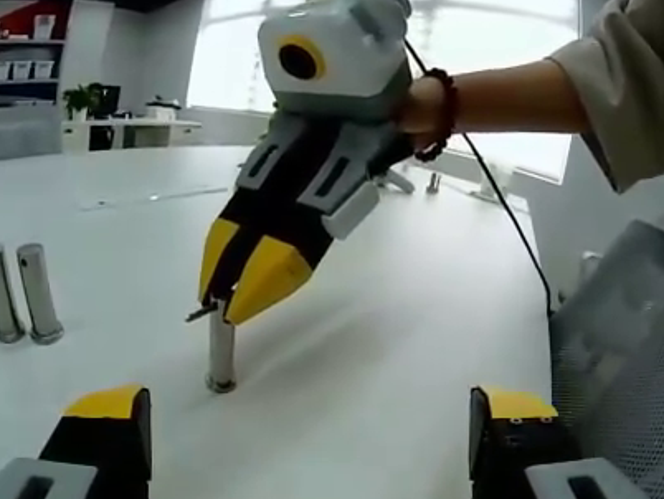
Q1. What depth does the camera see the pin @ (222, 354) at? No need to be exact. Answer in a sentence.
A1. In this image, the depth of the pin @ (222, 354) is roughly 18 centimeters.

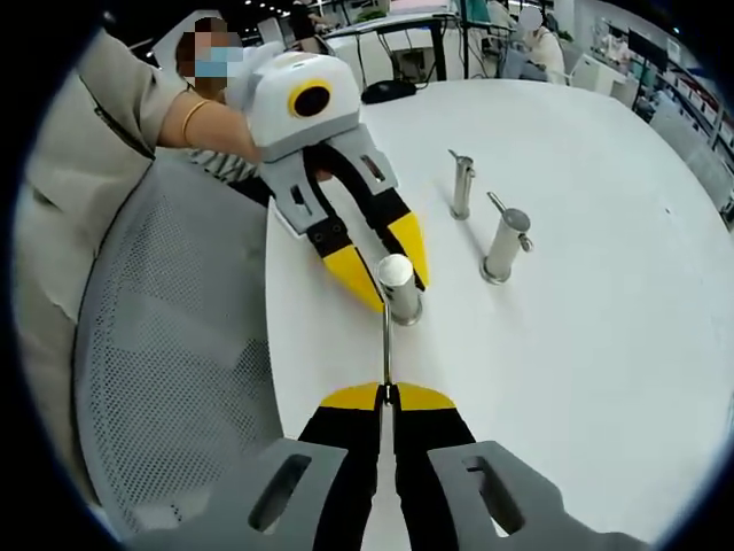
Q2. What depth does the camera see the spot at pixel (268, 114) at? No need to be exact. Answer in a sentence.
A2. In this image, the depth of the spot at pixel (268, 114) is roughly 10 centimeters.

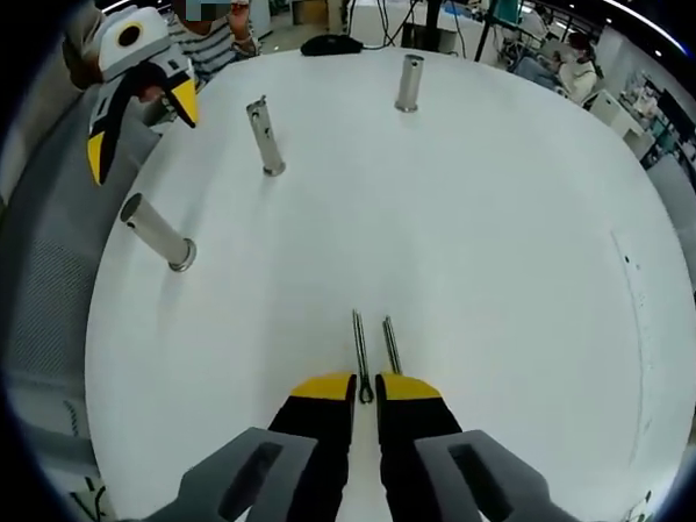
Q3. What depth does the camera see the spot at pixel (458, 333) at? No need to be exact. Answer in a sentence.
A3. In this image, the depth of the spot at pixel (458, 333) is roughly 13 centimeters.

